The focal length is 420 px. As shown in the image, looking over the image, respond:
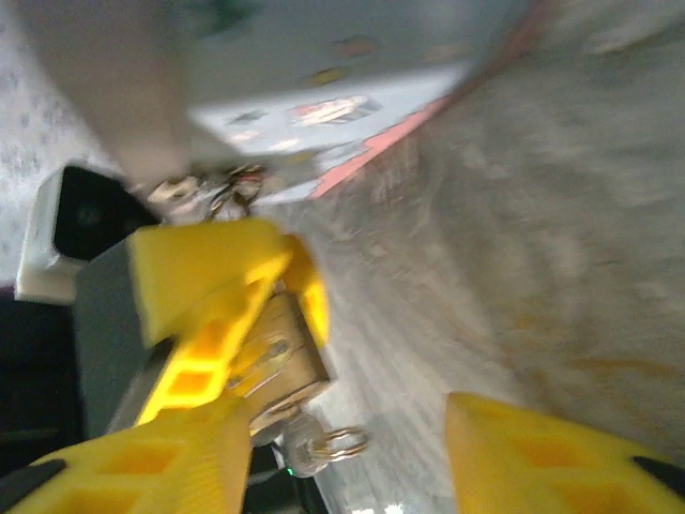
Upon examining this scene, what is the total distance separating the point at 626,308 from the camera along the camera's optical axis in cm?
6.5

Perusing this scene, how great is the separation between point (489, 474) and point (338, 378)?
0.611 ft

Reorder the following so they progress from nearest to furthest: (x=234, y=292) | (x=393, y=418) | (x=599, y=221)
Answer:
(x=599, y=221)
(x=234, y=292)
(x=393, y=418)

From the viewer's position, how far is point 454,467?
8.8 cm

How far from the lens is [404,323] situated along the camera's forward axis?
14.5 cm

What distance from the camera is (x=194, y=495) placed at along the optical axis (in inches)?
2.47

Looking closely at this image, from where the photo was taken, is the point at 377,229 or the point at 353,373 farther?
the point at 353,373

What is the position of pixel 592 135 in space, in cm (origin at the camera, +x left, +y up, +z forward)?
(-3.9, 1.9, 6.5)

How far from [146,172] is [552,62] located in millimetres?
95

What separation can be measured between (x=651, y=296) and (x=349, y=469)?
0.805ft

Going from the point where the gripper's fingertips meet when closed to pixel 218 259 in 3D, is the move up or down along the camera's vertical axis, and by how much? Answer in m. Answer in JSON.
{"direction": "up", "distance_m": 0.035}

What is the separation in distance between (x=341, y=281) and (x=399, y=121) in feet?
0.355

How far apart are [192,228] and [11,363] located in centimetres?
6.5

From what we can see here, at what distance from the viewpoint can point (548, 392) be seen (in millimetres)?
84

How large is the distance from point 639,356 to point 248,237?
0.086 meters

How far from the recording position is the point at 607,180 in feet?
0.210

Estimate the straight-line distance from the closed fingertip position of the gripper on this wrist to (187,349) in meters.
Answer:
0.041

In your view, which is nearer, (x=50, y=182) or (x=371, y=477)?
(x=50, y=182)

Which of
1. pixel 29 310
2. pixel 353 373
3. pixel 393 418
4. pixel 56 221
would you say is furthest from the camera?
pixel 353 373

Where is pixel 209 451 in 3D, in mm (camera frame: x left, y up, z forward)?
(22, -32, 69)

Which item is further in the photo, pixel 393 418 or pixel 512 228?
pixel 393 418

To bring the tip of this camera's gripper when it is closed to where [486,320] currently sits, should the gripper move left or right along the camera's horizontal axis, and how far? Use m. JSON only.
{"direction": "right", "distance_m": 0.033}

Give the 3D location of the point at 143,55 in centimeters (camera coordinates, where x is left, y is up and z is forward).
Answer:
(3.0, 3.0, 6.2)

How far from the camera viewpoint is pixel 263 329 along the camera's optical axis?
0.353 ft

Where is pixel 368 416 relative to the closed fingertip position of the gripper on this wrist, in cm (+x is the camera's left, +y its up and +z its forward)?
(-1.1, -4.2, 11.1)

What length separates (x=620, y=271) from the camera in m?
0.065

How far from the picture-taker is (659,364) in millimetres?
61
